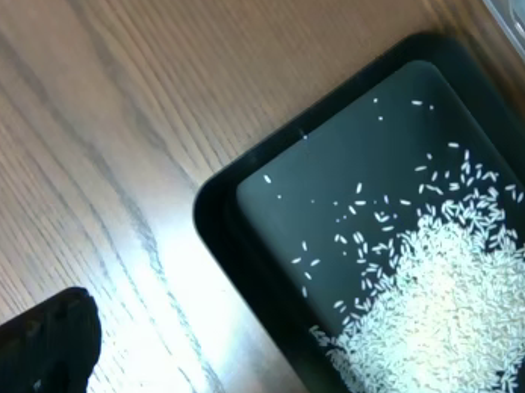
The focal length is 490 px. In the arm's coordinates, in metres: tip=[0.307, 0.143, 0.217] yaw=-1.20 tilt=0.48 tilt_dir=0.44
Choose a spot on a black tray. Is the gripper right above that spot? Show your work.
Black tray: pixel (274, 203)
Going straight down, the gripper lands at: (323, 199)
Offset right in the picture ≈ -0.032 m
Offset up in the picture ≈ -0.003 m
Picture right, in the arm's axes = (cos(yaw), sin(yaw)) = (cos(-1.20), sin(-1.20)) = (0.362, -0.932)
Picture up, in the arm's axes = (-sin(yaw), cos(yaw)) = (0.932, 0.362)
Move = offset right · picture right + offset up · picture up = -0.032 · (0.362, -0.932) + (-0.003) · (0.932, 0.362) = (-0.014, 0.029) m
Goal = tip + move = (0.307, 0.143) + (-0.014, 0.029) = (0.293, 0.172) m
Length of the move = √((-0.014)² + 0.029²) = 0.032 m
Lined up (within 0.02 m)? 0.032 ≥ 0.02, so no
